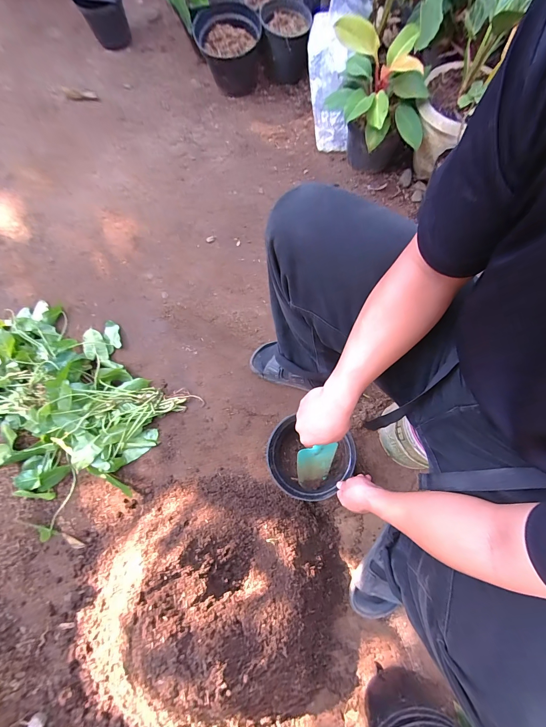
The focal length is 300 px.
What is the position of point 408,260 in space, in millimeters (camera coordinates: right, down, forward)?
(153, -108, 334)

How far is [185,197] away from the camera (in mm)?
921

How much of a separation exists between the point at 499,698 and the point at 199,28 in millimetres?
1399

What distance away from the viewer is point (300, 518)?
58.8cm

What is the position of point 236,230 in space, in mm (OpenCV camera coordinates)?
(-91, -349, 892)

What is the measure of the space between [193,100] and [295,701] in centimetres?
154.4

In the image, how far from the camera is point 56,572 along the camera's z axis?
643 mm

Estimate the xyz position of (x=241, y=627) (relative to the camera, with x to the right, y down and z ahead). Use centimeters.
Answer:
(-5.4, 46.3, 45.9)

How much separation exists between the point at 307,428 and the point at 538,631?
1.035ft

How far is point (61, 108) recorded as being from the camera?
110.3cm

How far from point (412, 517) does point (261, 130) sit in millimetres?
1061

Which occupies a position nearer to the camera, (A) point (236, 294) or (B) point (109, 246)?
(A) point (236, 294)

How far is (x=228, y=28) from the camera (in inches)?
37.45

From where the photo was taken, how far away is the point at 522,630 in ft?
0.759

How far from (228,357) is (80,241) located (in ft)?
1.797

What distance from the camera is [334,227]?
1.247 feet

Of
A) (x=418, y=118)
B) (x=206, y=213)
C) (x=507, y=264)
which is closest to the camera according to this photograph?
(x=507, y=264)

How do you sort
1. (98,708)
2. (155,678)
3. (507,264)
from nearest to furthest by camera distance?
(507,264), (155,678), (98,708)

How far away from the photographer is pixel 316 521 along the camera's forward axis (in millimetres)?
600

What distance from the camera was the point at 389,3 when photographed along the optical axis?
0.805 meters

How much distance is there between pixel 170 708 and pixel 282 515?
1.078 feet

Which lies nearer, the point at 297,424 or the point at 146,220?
the point at 297,424

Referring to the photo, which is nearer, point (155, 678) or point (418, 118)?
point (155, 678)
